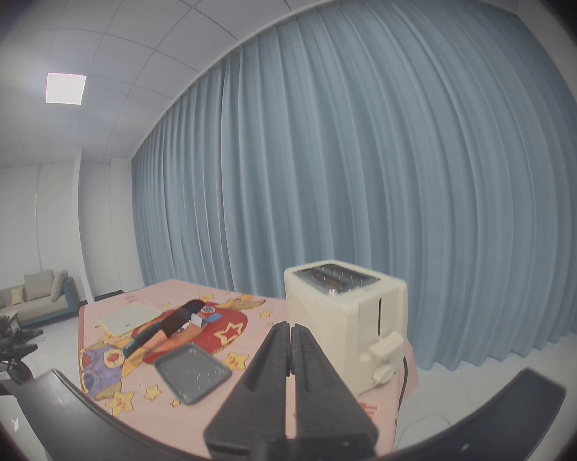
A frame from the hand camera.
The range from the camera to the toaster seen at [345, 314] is 16.8 cm.
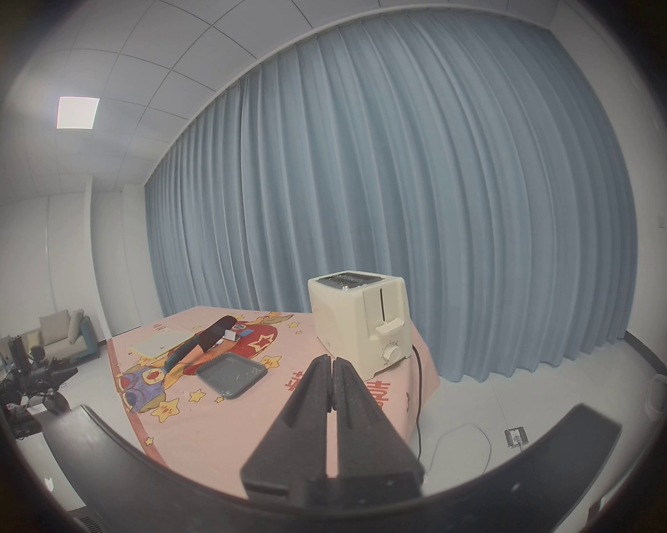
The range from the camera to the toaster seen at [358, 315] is 26.3 cm.
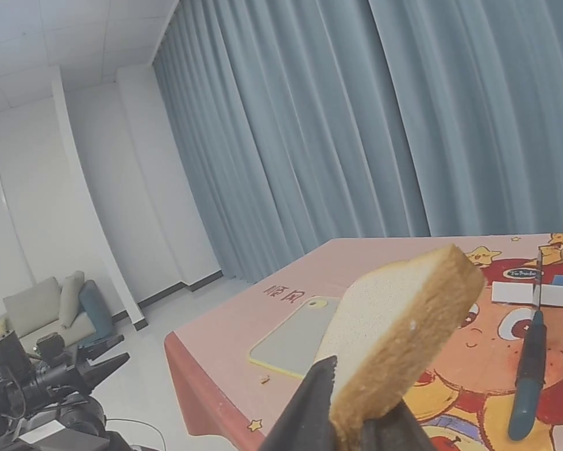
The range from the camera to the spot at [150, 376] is 205.6 cm.
